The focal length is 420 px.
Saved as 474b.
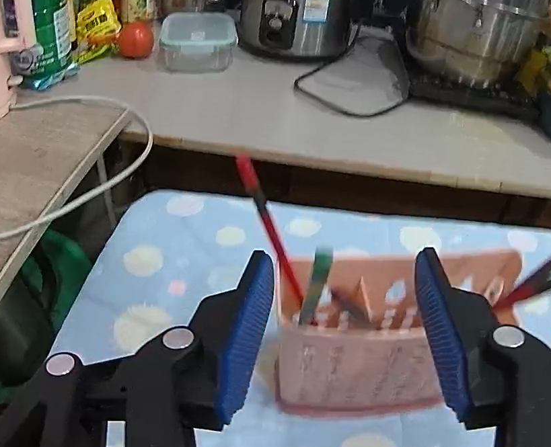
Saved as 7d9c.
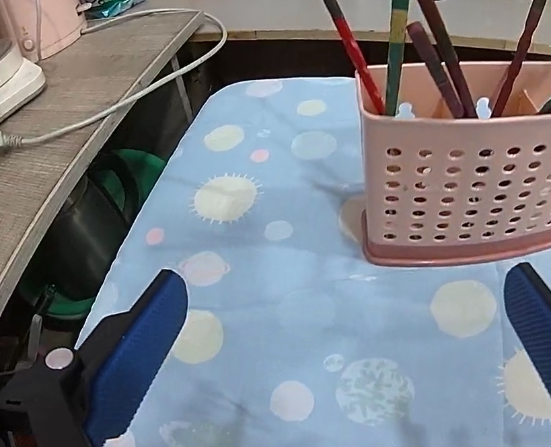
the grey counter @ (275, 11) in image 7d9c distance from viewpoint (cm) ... 58.2
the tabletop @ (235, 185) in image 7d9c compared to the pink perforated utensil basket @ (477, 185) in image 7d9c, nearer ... pink perforated utensil basket
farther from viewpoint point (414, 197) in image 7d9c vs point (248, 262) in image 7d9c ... point (248, 262) in image 7d9c
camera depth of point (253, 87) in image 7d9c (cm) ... 52.0
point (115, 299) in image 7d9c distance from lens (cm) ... 34.0
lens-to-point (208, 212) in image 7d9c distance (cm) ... 39.0
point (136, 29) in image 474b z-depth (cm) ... 72.2
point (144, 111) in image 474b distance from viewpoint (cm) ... 61.5
